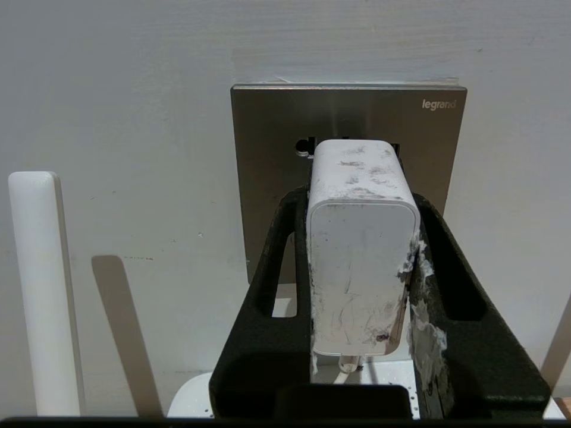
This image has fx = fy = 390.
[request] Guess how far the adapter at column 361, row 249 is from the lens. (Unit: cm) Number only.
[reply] 8.8
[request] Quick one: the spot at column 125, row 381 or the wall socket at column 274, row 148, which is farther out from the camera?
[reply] spot at column 125, row 381
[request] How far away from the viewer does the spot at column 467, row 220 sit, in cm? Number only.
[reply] 16.4
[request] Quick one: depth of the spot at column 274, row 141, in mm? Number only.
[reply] 139
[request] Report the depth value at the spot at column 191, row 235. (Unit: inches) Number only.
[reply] 6.8
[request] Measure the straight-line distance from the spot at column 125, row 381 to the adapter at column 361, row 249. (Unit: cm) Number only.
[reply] 19.5
